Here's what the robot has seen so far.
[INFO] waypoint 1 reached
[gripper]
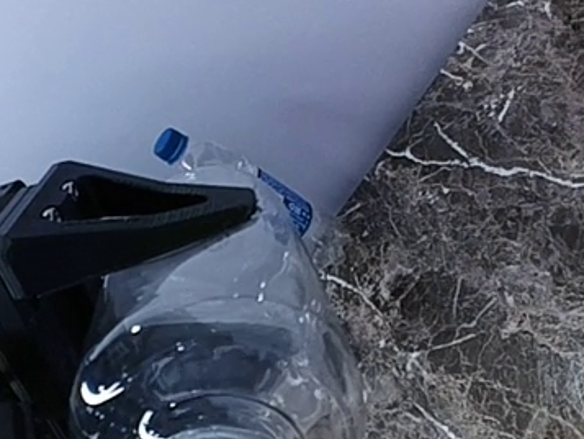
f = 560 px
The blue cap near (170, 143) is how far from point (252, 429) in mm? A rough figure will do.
Best guess: 430 mm.
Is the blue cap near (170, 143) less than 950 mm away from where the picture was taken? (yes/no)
yes
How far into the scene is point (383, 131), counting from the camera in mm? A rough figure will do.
It's roughly 695 mm from the lens.
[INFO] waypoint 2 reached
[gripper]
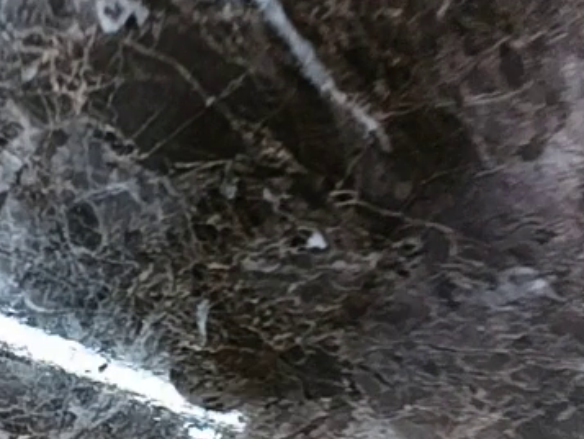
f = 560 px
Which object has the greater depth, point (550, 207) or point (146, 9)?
Point (550, 207) is deeper.
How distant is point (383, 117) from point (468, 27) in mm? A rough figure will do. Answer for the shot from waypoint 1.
About 176 mm, straight-line.
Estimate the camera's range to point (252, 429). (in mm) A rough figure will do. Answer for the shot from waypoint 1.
Roughly 99 mm.
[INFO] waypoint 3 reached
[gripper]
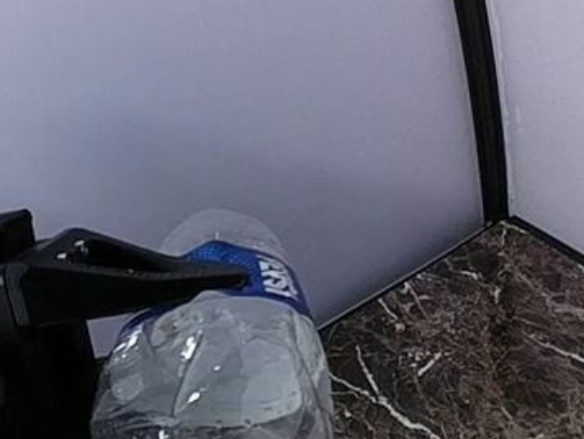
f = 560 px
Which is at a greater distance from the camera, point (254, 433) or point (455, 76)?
Point (455, 76) is deeper.
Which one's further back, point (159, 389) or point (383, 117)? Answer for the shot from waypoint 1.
Point (383, 117).
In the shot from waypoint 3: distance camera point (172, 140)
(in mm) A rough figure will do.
Estimated at 556 mm.
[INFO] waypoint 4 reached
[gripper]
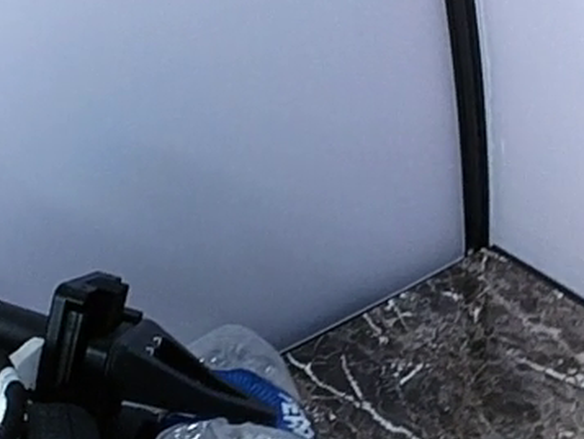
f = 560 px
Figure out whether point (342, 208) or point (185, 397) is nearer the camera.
Point (185, 397) is the nearer one.
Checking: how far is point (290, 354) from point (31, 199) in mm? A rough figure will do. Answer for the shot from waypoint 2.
Looks like 70 mm.
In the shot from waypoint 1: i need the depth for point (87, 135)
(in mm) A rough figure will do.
It's roughly 562 mm from the lens.
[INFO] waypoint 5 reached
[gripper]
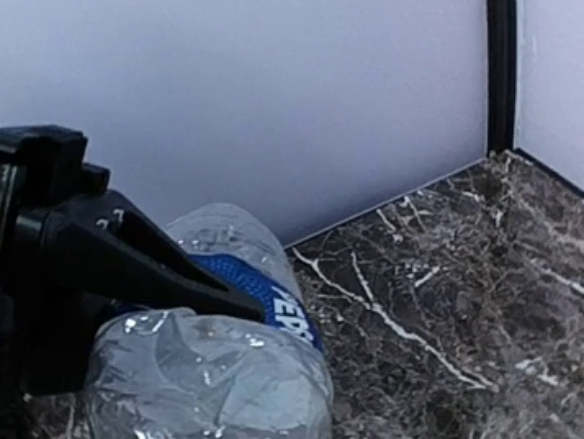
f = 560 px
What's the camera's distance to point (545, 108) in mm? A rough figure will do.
It's roughly 703 mm from the lens.
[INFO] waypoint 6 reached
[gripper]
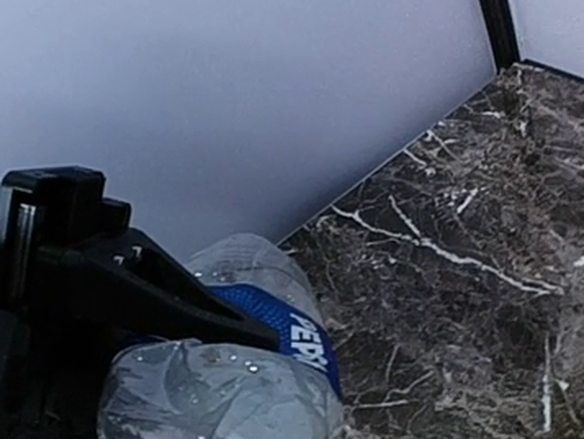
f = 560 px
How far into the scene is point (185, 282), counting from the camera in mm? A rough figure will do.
Roughly 180 mm.
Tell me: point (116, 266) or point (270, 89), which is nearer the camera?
The nearer one is point (116, 266).
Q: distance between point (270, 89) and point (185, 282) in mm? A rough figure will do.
Roughly 470 mm.
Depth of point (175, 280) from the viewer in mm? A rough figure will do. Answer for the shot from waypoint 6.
Estimated at 179 mm.
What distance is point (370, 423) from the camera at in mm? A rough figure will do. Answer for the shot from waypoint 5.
It's 466 mm away.
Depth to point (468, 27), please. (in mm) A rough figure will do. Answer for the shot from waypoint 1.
Its depth is about 695 mm.
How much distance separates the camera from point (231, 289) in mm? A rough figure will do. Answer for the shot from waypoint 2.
The camera is 126 mm from point (231, 289).
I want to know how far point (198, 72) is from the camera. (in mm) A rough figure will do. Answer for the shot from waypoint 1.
Somewhere near 586 mm.
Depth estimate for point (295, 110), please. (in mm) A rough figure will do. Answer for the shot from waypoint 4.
647 mm from the camera.
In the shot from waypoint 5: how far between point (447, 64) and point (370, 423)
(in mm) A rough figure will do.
465 mm or so.
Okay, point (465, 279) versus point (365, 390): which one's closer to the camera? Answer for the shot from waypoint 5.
The nearer one is point (365, 390).
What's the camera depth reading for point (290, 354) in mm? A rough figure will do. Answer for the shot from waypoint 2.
Depth: 131 mm.
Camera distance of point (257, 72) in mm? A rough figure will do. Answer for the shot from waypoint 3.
It's about 574 mm away.
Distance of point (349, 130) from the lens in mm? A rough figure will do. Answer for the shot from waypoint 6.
It's about 697 mm away.
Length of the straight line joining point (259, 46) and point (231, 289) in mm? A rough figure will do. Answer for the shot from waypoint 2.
Just about 54 mm.
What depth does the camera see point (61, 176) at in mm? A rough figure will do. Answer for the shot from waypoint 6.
It's about 177 mm away.
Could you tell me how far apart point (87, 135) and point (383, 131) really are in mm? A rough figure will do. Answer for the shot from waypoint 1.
Estimated: 356 mm.
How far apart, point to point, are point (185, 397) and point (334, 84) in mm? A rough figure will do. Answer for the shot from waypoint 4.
My estimate is 518 mm.
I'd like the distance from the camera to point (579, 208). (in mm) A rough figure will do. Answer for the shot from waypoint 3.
It's roughly 664 mm from the lens.
